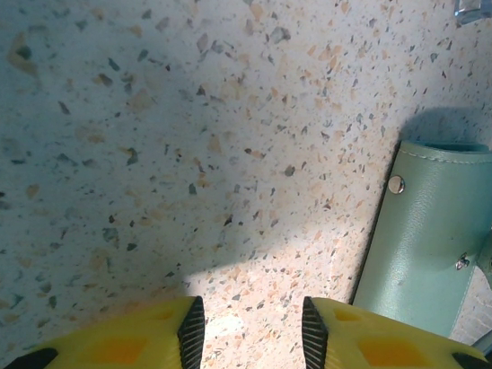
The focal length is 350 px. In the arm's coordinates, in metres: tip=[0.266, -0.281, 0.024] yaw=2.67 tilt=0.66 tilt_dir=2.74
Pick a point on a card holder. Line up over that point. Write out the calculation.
Card holder: at (437, 232)
Going straight down, the gripper lands at: (226, 287)
Offset right in the picture ≈ 0.083 m
Offset up in the picture ≈ -0.002 m
Picture right, in the arm's axes = (cos(yaw), sin(yaw)) = (cos(2.67), sin(2.67)) = (-0.891, 0.454)
Picture up, in the arm's axes = (-sin(yaw), cos(yaw)) = (-0.454, -0.891)
Move = offset right × picture right + offset up × picture up = 0.083 × (-0.891, 0.454) + (-0.002) × (-0.454, -0.891) = (-0.073, 0.039) m
New position = tip + move = (0.266, -0.281) + (-0.073, 0.039) = (0.193, -0.242) m
Distance to move = √((-0.073)² + 0.039²) = 0.083 m
Lined up before moving (within 0.02 m)? 0.083 ≥ 0.02, so no
